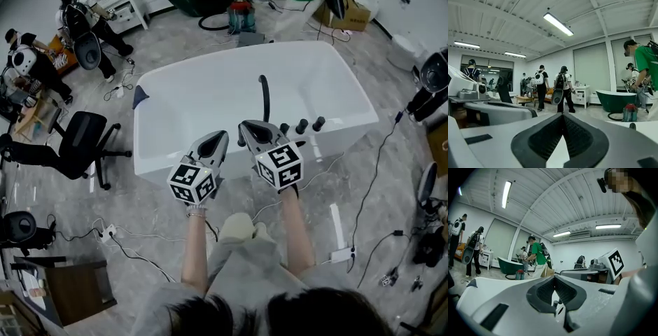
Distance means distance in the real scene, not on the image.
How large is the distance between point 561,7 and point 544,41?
203.4cm

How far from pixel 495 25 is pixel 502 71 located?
3.69 meters

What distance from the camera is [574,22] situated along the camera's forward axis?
6.706 feet

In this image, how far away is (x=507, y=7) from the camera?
1397 mm

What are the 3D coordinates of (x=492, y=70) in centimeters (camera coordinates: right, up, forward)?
(-412.1, 77.4, 477.7)

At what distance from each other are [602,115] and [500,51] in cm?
604.3

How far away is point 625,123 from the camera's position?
0.60 metres

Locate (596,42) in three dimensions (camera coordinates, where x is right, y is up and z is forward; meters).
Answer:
(1.814, 1.733, 2.791)

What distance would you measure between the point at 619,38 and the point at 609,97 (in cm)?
231.9

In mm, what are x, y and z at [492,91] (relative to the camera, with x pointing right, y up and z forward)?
(-3848, -560, 4625)

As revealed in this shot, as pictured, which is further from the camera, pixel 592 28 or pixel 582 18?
pixel 592 28

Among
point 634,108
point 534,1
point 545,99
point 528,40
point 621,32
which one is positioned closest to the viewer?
point 634,108

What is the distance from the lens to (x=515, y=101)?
172.43 inches

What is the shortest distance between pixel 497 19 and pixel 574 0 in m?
2.29

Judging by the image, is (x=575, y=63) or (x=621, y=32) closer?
(x=621, y=32)

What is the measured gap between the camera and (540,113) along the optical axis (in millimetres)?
2728

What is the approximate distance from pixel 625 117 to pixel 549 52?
4.35 meters

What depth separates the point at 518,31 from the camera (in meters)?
2.56

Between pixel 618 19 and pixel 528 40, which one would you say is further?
pixel 528 40

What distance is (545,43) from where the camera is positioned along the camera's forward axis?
3644mm

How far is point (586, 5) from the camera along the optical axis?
1.35 metres

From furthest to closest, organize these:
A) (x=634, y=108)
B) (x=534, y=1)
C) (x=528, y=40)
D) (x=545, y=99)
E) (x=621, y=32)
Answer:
(x=545, y=99) > (x=528, y=40) > (x=621, y=32) > (x=534, y=1) > (x=634, y=108)

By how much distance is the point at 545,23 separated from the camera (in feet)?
7.23
